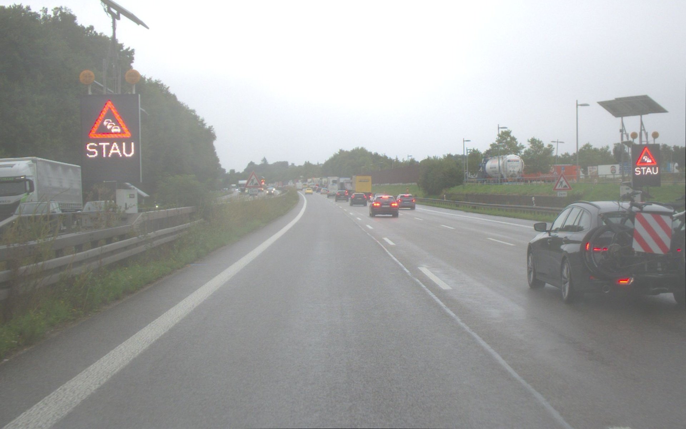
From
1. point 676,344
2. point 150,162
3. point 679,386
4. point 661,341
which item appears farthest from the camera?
point 150,162

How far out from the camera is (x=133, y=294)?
17.8m

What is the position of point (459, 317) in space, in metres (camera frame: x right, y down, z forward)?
(1.50, 1.36, 15.53)

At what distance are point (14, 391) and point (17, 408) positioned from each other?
807 mm

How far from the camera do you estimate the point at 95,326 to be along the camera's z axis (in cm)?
1461

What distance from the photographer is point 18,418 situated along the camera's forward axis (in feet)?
27.7

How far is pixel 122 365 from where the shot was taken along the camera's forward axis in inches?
440

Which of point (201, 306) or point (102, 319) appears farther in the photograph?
point (201, 306)

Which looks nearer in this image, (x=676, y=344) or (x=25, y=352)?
(x=25, y=352)

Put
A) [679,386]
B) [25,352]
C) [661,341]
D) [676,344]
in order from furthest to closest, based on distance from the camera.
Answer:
[661,341] > [676,344] > [25,352] > [679,386]

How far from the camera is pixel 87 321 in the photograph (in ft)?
48.9

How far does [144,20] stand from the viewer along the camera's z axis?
29285mm

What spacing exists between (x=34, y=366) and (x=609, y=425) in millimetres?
5450

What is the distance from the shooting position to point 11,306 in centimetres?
1314

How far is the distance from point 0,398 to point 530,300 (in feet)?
34.2

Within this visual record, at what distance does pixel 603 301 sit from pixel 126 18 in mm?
17400

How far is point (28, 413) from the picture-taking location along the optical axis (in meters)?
8.85

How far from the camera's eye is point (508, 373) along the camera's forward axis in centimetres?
1081

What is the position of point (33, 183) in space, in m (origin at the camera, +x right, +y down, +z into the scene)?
(-17.82, -1.53, 70.95)

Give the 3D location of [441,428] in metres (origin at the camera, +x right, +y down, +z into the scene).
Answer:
(0.67, 1.44, 8.15)

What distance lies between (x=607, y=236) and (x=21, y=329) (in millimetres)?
6928

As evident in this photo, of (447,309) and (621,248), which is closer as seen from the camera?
(621,248)

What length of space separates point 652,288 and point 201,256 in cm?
1424
